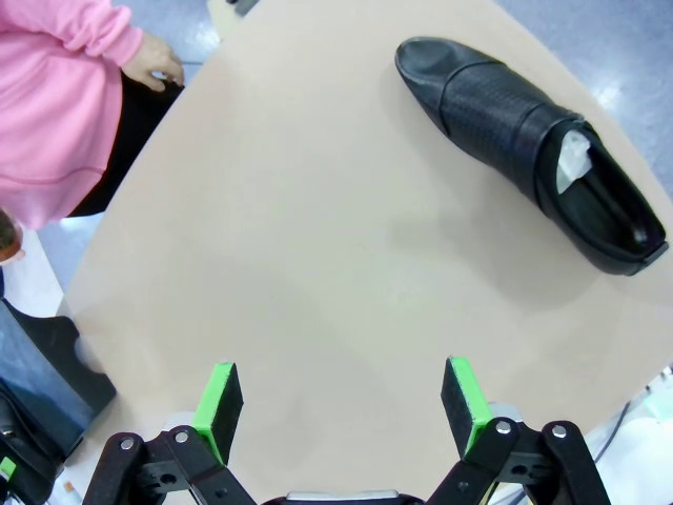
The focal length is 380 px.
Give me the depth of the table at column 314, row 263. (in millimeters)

I'd estimate 384 mm.

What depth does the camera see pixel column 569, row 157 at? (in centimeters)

23.1 cm, roughly.

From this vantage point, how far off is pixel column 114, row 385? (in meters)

Estimated at 0.521 m.

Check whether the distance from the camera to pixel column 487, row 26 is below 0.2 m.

nope

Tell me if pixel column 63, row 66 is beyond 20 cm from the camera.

yep

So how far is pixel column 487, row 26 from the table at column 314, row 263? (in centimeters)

29.4 cm or so.

